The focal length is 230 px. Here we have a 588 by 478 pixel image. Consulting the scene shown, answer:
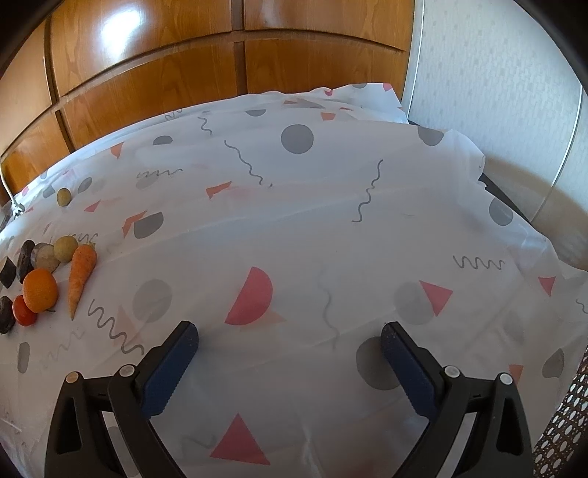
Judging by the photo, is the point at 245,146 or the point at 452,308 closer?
the point at 452,308

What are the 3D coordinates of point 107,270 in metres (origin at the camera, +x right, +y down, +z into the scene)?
(-0.142, 0.012, 0.135)

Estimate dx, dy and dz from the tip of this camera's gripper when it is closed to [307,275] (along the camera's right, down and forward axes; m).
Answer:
(0.010, -0.025, 0.005)

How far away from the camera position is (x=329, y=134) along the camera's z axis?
7.40 inches

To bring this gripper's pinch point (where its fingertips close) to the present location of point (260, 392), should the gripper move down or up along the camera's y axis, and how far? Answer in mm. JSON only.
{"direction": "down", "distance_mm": 28}

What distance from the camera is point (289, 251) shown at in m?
0.146

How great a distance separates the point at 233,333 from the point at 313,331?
42mm

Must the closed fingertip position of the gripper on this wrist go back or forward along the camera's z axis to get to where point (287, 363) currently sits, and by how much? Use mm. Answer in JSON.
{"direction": "back", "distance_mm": 28}

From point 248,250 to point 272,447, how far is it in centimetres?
11.6

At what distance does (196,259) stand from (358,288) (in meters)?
0.106

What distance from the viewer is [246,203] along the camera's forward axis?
0.177m

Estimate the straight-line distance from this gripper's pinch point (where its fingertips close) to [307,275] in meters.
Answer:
0.027

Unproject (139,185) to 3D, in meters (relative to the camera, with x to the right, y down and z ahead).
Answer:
(-0.170, -0.080, 0.207)

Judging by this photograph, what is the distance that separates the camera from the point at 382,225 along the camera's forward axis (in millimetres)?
161

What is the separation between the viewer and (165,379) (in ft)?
0.221

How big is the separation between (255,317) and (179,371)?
5.0cm

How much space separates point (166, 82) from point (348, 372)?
478 mm

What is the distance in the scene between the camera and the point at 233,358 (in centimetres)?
10.2

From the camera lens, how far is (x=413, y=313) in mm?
117

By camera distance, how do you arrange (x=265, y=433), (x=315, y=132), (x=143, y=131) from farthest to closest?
(x=143, y=131) > (x=315, y=132) > (x=265, y=433)

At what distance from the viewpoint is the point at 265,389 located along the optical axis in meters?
0.093

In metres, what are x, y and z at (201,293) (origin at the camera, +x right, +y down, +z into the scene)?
(-0.052, 0.022, 0.126)

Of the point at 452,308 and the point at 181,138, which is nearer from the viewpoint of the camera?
the point at 452,308

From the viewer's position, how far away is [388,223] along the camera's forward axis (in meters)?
0.162

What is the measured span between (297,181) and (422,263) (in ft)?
0.408

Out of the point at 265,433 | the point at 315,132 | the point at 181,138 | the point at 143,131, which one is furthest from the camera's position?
the point at 143,131
